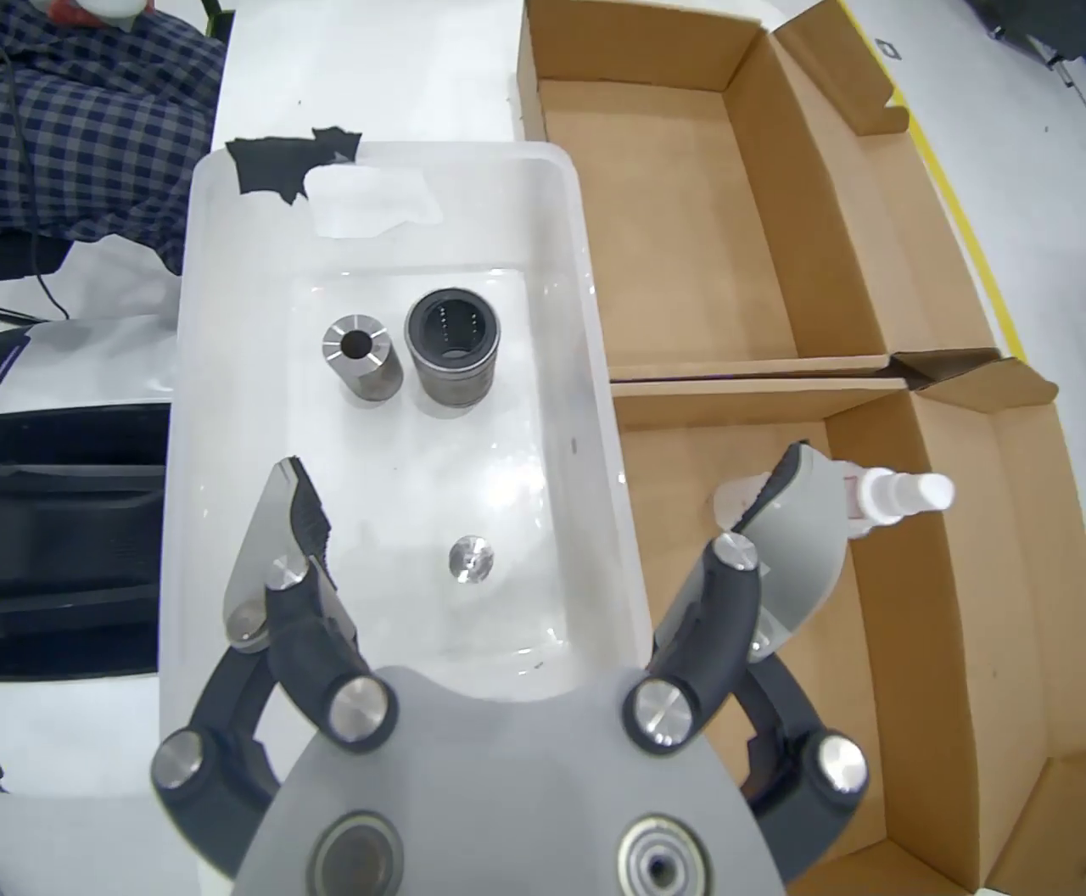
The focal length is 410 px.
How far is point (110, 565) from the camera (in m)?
0.49
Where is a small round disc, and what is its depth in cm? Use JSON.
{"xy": [470, 562], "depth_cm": 25.7}
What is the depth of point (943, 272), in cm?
38.2
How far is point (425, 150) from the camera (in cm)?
21.1
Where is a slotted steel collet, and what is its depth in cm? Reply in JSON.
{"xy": [361, 355], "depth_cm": 24.4}
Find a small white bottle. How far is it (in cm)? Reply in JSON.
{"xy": [900, 497], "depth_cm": 16.2}
